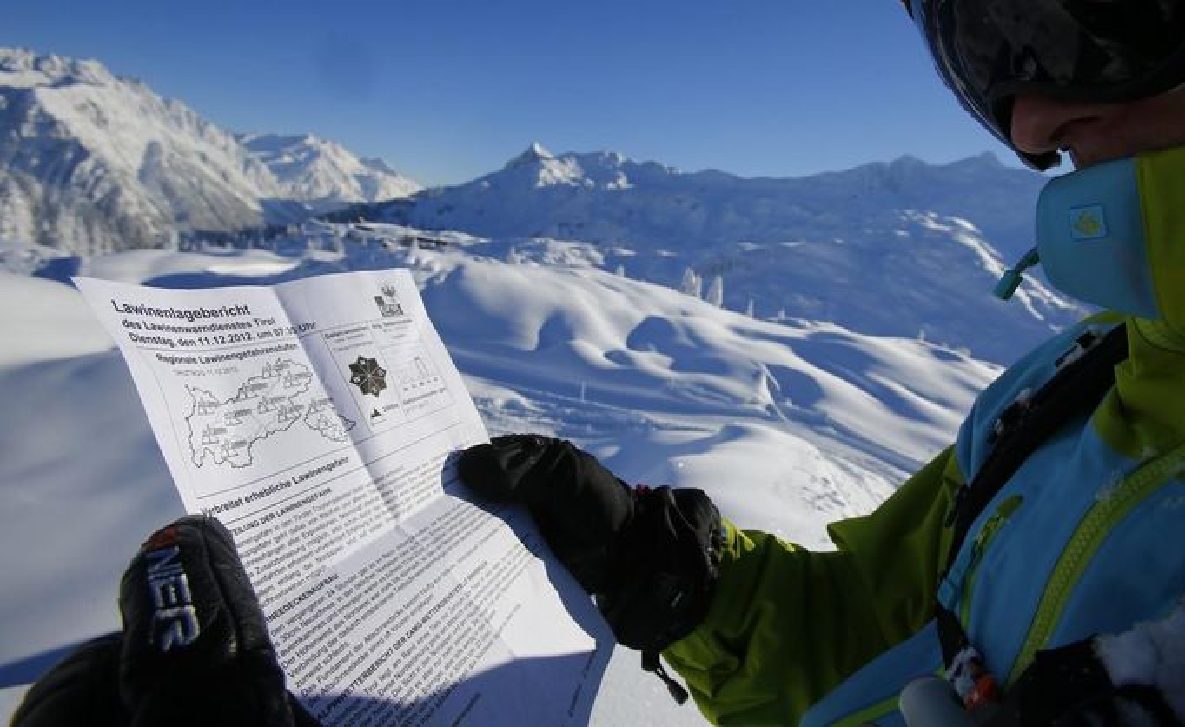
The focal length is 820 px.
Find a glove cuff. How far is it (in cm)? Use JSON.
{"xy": [664, 569], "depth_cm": 63.0}
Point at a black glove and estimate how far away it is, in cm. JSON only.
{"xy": [610, 533], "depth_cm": 64.7}
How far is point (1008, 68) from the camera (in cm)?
44.4
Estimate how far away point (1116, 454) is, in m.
0.406
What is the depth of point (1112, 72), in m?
0.395
